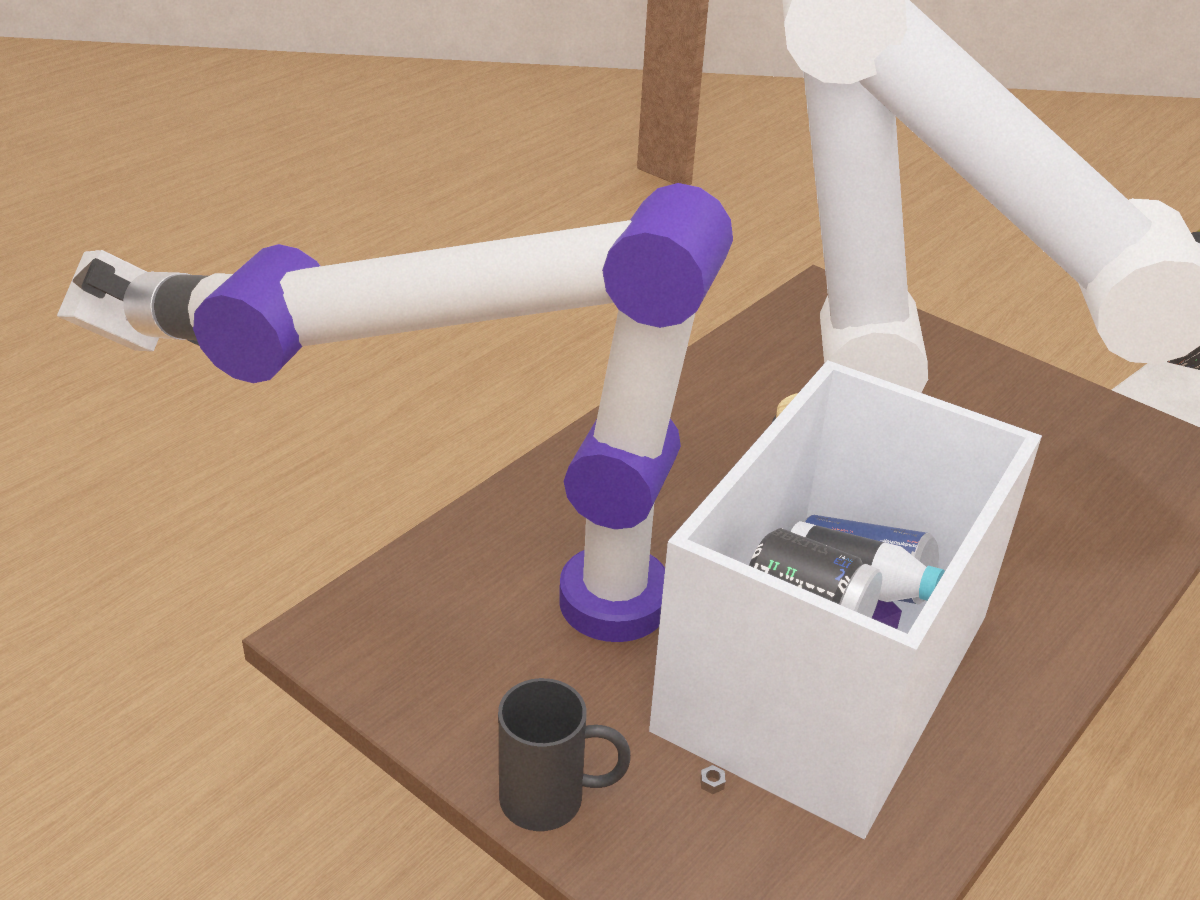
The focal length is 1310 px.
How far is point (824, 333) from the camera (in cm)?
139.9
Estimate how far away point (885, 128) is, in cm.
121.9
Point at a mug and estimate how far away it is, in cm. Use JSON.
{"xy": [548, 769], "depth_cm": 99.9}
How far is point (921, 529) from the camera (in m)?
1.230
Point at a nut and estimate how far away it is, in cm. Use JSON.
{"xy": [712, 774], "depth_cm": 109.2}
